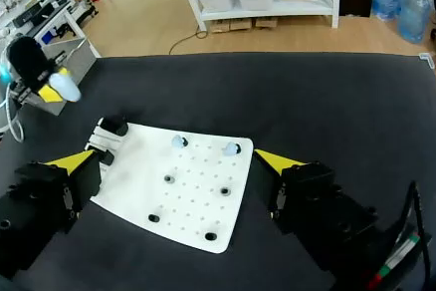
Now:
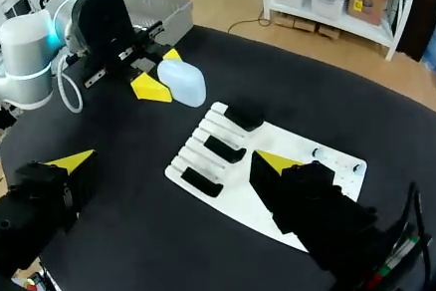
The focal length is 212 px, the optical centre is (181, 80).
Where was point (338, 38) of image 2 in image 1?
[277, 25]
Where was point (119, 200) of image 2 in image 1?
hidden
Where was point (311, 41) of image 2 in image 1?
[251, 37]
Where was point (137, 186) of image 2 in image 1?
hidden
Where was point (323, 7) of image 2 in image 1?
[251, 1]
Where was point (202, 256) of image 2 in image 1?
[101, 252]
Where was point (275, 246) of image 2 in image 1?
[157, 240]
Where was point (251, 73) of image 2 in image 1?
[133, 85]
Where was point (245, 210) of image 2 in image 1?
[124, 206]
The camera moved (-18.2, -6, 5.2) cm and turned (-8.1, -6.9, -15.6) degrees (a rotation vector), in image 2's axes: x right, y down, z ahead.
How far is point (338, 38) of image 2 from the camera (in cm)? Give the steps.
Same point in image 1: (277, 25)
Lens distortion: too large to triangulate
Estimated depth: about 131.9 cm
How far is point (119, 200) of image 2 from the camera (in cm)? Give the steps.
Same point in image 1: hidden, so can't triangulate
Estimated depth: about 30.3 cm
